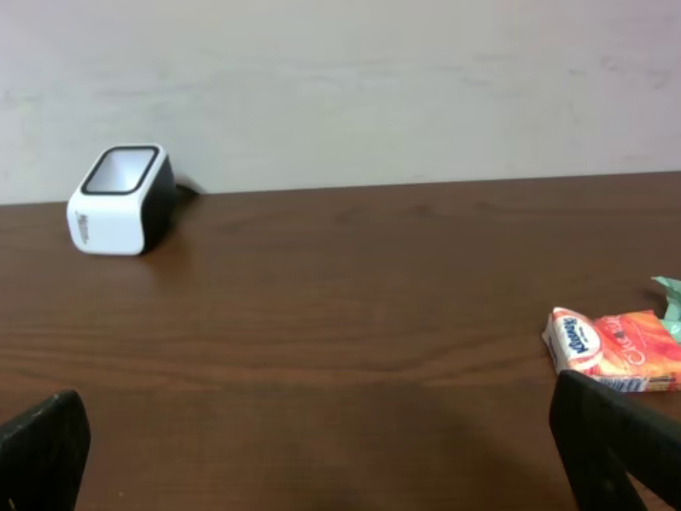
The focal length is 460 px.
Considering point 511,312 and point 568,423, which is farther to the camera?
point 511,312

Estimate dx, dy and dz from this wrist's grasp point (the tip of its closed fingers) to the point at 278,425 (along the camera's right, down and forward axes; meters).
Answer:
(-0.033, 0.076, 0.202)

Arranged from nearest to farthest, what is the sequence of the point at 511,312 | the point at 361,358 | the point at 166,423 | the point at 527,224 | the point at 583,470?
the point at 583,470 < the point at 166,423 < the point at 361,358 < the point at 511,312 < the point at 527,224

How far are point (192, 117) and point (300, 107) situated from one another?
136mm

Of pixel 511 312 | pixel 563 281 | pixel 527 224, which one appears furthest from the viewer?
pixel 527 224

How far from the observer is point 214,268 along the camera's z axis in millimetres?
457

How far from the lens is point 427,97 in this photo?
0.561 m

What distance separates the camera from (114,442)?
0.937 feet

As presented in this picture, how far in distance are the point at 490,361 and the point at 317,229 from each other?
0.815ft

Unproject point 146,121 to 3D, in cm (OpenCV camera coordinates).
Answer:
(-24.6, -17.0, 56.6)

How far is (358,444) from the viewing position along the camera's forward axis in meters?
0.284

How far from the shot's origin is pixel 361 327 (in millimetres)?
378

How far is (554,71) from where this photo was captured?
0.551m

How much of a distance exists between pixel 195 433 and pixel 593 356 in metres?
0.261

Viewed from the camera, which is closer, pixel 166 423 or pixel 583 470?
pixel 583 470

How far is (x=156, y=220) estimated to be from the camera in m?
0.502

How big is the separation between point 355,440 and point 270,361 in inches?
3.65

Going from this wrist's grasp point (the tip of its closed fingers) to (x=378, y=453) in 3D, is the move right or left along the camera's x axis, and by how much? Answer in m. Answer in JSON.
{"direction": "right", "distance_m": 0.029}

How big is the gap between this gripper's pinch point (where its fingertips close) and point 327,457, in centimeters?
20.1

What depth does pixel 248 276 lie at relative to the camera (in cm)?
44.5

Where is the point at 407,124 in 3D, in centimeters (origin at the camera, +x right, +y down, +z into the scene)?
(8.3, -16.3, 57.8)

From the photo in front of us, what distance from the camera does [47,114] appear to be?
1.839 ft

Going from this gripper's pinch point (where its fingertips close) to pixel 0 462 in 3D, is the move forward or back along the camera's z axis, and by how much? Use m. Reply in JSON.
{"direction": "back", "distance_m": 0.029}

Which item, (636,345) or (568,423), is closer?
(568,423)

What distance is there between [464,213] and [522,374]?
0.821ft

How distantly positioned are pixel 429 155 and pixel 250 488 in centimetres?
46.0

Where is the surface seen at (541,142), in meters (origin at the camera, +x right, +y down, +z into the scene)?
(0.251, -0.142, 0.595)
